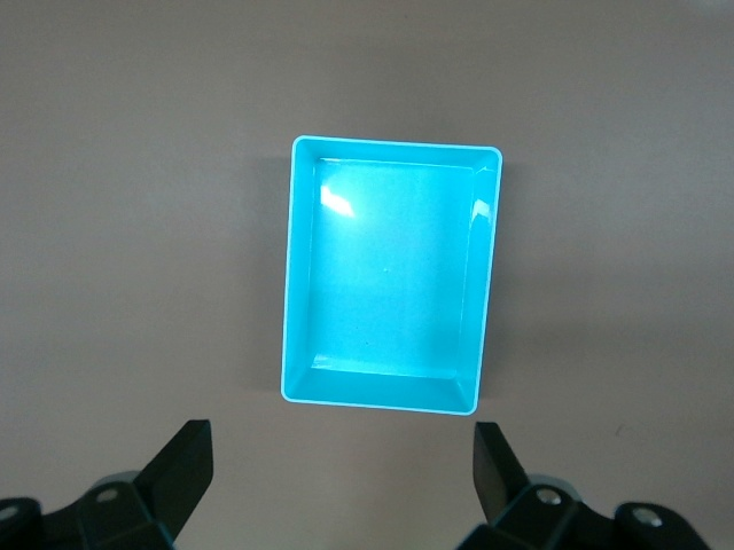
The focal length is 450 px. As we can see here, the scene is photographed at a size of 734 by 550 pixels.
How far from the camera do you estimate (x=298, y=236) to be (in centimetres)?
56.2

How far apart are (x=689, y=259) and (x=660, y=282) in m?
0.050

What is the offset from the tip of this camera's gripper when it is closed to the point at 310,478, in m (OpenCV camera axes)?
(-0.080, 0.235, 0.499)

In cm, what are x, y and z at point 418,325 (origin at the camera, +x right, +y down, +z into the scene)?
(6.7, 6.5, 63.2)

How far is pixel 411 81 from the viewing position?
1.947 ft

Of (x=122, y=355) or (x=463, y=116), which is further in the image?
(x=122, y=355)

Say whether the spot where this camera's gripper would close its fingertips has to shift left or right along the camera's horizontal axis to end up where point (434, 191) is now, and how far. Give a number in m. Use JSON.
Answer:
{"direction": "right", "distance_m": 0.097}

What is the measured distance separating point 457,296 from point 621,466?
0.354m

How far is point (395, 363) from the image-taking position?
25.22 inches

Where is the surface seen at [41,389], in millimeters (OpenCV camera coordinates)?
(-490, 163, 657)

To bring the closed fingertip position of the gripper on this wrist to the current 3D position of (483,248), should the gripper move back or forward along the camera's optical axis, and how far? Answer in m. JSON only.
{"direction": "forward", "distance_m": 0.384}

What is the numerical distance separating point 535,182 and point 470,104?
13.7 centimetres

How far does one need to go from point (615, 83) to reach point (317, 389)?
1.860 ft

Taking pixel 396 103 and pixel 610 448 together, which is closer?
pixel 396 103

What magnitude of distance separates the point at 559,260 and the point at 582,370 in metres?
0.163

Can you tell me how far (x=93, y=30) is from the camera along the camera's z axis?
0.596 metres

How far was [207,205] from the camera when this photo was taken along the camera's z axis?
61.9 cm

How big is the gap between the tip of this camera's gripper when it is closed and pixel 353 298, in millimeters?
467

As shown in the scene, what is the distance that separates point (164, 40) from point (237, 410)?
52.6cm

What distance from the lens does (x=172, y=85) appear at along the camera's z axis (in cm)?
60.1

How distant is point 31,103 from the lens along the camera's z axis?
609 mm

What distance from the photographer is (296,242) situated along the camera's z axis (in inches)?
21.74

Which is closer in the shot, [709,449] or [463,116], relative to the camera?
[463,116]

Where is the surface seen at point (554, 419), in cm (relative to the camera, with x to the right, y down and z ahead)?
(26.7, 20.4, 64.3)

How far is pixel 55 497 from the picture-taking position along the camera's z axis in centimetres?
67.7
